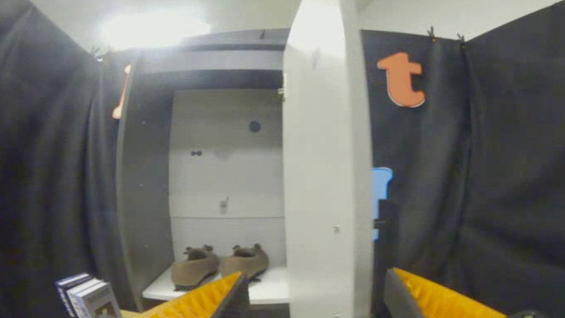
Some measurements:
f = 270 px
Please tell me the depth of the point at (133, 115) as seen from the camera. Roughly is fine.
The camera is separated from the point at (133, 115) by 53 cm.
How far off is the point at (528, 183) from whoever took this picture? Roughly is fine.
From the viewpoint of this photo, the point at (528, 183) is 64 cm away.
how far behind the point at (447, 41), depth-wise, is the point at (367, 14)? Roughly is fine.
Relative to the point at (447, 41), the point at (367, 14) is further back by 115 cm.
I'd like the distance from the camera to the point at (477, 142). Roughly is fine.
The scene depth at the point at (477, 142) is 92 cm.
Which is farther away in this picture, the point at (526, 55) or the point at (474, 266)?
Measured from the camera, the farther of the point at (526, 55) and the point at (474, 266) is the point at (474, 266).
